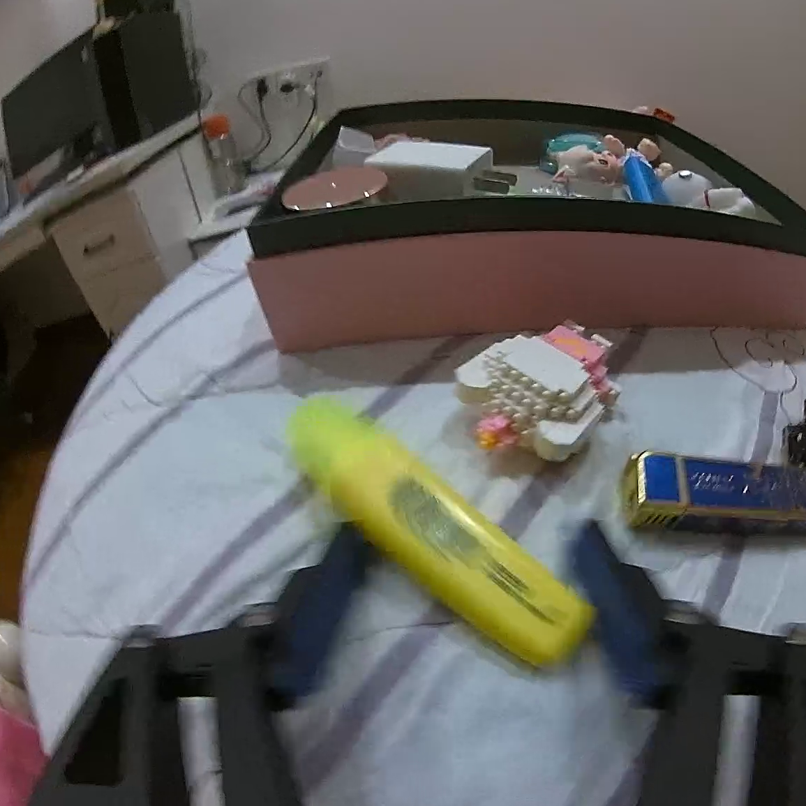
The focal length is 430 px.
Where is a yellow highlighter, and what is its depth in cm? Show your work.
Pixel: (396, 499)
Edges: (403, 565), (462, 497)
Span in the image = √((462 − 403)² + (565 − 497)²) = 90 px
Actual span ≈ 2.3 cm
Distance = focal length × actual span / span in the image = 430 × 2.3 / 90 = 11.0 cm
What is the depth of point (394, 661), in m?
0.095
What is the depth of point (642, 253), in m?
0.149
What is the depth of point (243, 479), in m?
0.127
